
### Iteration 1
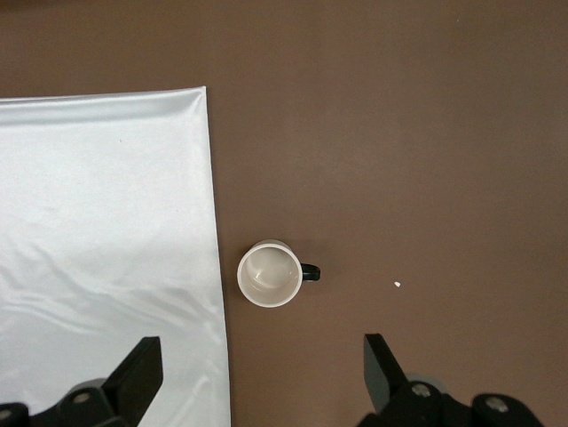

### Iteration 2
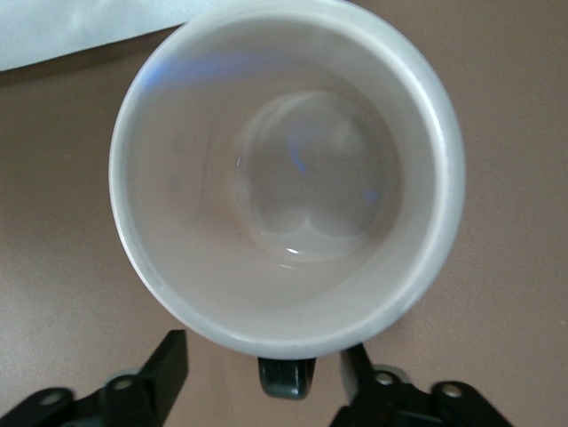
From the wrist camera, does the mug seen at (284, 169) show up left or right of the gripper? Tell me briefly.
Right, no doubt.

